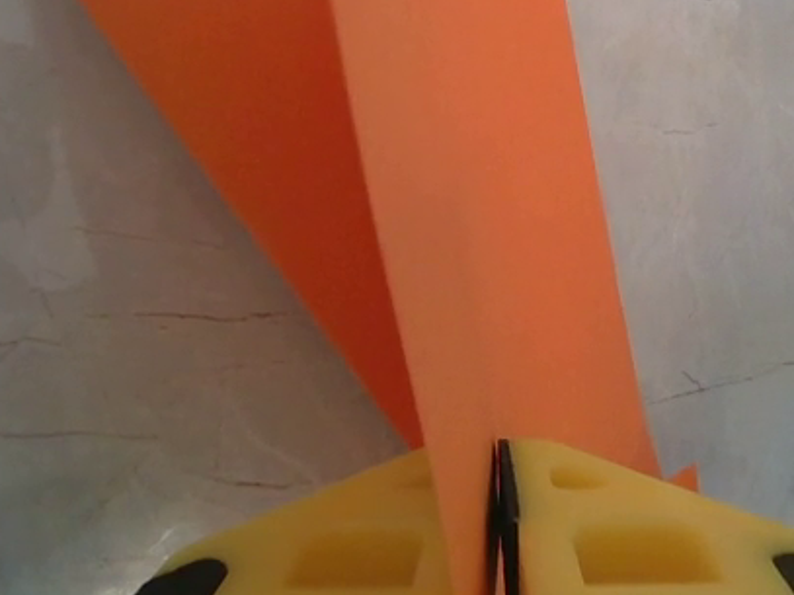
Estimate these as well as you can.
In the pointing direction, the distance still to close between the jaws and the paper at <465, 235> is 3 centimeters.
